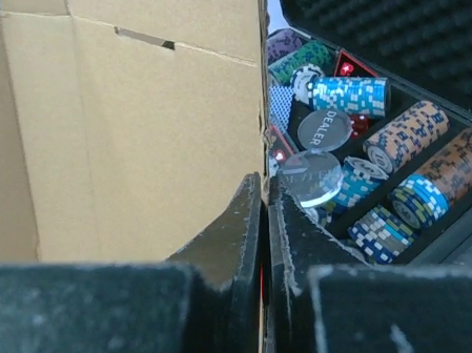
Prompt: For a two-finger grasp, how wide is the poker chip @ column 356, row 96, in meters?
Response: About 0.033 meters.

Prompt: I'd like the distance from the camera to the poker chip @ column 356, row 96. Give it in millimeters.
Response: About 419 millimeters.

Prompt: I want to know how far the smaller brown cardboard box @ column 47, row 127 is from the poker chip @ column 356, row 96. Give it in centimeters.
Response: About 25.9 centimeters.

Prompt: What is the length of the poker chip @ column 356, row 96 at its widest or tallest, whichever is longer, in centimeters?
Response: About 7.1 centimeters.

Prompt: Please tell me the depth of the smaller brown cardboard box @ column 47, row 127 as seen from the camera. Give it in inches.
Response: About 11.6 inches.

